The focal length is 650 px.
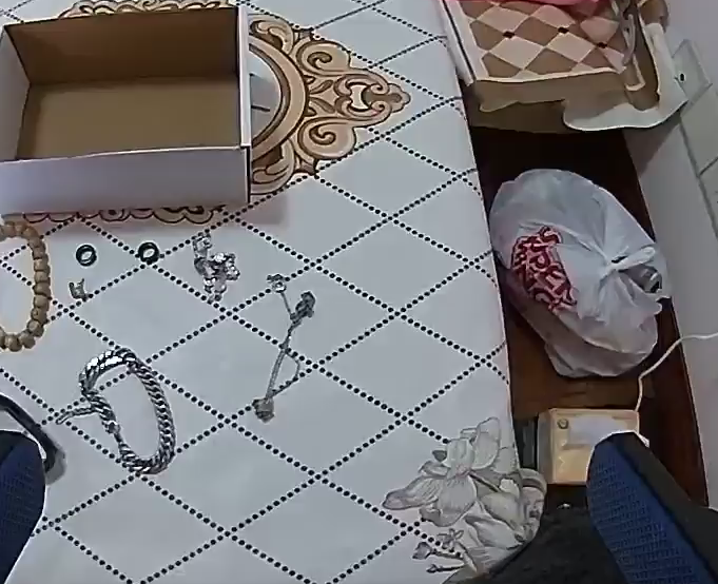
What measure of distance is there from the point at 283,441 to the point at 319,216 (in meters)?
0.153

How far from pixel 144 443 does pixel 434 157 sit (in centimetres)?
28.2

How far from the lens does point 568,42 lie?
0.834 meters

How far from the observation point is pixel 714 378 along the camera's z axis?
2.542ft

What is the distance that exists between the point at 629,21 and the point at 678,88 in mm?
137

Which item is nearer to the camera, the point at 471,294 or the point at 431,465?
the point at 431,465

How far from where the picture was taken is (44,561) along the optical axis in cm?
33.3

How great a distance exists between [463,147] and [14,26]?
0.344 meters

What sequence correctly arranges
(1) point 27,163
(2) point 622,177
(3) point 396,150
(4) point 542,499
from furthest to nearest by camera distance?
(2) point 622,177, (3) point 396,150, (4) point 542,499, (1) point 27,163

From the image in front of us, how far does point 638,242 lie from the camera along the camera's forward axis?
78.4cm

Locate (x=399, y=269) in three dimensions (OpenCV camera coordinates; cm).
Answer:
(2.7, -1.5, 43.3)

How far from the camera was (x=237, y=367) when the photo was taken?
39.4 centimetres

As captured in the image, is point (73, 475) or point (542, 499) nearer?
point (73, 475)

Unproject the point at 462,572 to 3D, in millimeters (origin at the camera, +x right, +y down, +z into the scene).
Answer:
(64, 170, 366)

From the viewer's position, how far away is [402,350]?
41.3 centimetres

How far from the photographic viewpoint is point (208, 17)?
1.359ft

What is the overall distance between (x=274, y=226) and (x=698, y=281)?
25.30 inches

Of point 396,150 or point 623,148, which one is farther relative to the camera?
point 623,148

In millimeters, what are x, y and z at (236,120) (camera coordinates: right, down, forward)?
(-88, -124, 456)

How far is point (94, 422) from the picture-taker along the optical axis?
14.52 inches

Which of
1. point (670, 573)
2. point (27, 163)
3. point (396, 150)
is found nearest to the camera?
point (670, 573)

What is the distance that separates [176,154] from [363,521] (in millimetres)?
244

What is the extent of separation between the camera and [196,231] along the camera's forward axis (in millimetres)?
423
